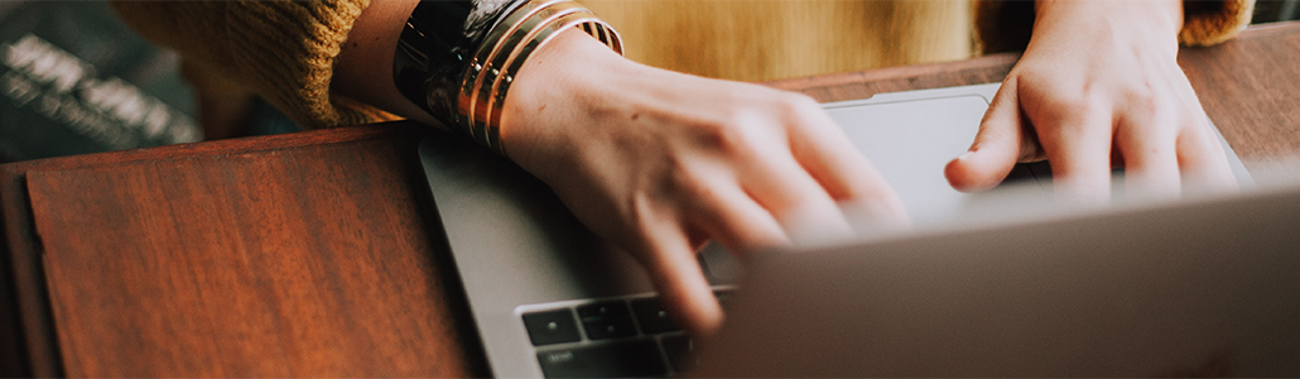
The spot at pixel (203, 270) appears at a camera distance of 12.1 inches.
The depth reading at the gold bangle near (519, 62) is 14.7 inches.
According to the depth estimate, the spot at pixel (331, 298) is 12.0 inches from the camera.
